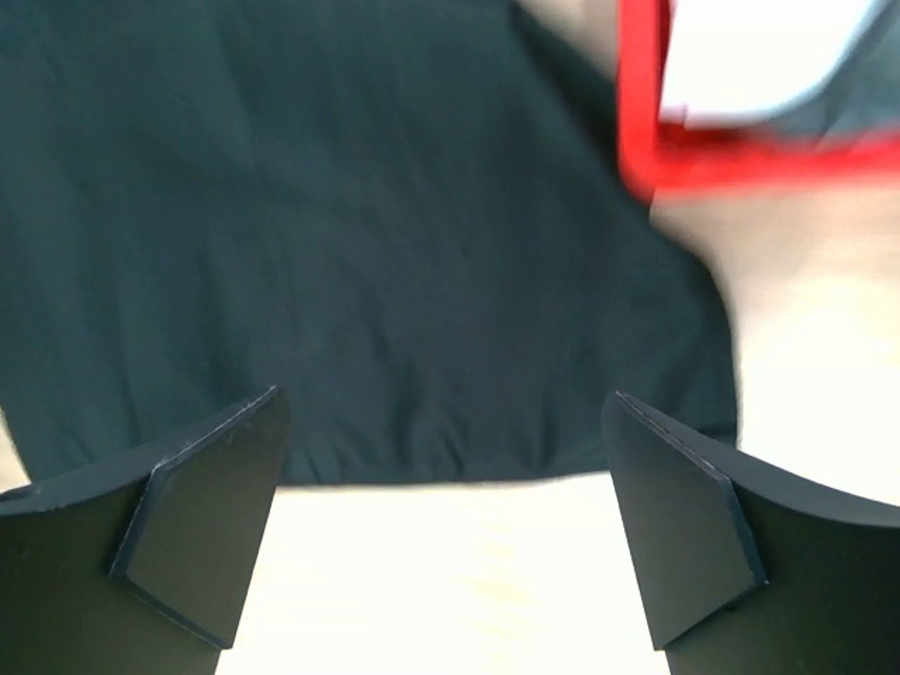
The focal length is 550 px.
Is the red tray near (670, 161) right or left of the gripper's fingertips from this viewpoint? -> Right
So in this frame, is the gripper off to the left or the right of the black fabric near (357, 204)? -> Right
depth relative to the camera, the red tray near (670, 161) vs the black fabric near (357, 204): farther or closer? -> Closer
